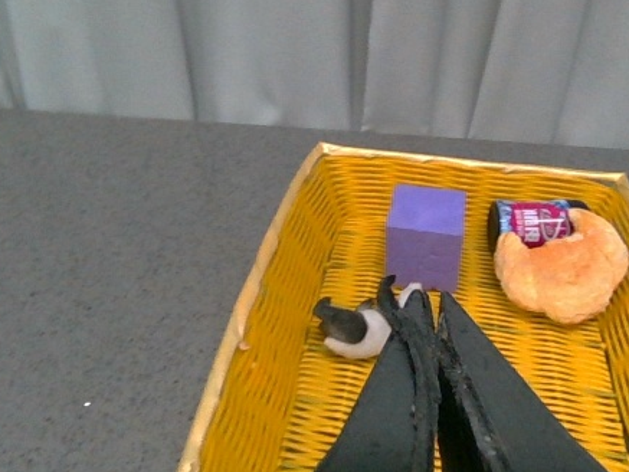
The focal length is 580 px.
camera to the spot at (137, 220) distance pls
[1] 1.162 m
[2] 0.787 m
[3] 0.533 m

[3] 0.533 m

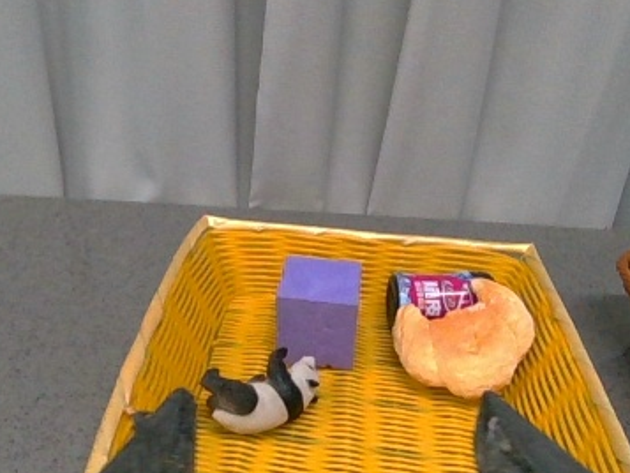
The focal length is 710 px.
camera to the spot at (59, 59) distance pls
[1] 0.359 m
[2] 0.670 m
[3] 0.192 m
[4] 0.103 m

[2] 0.670 m

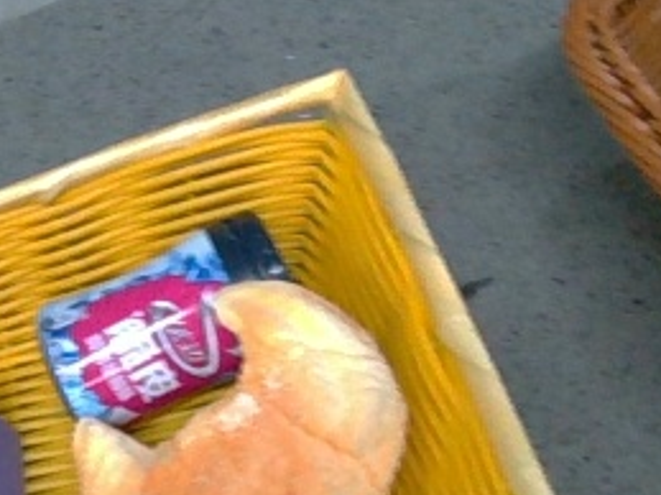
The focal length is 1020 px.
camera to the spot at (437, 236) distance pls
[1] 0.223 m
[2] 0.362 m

[2] 0.362 m

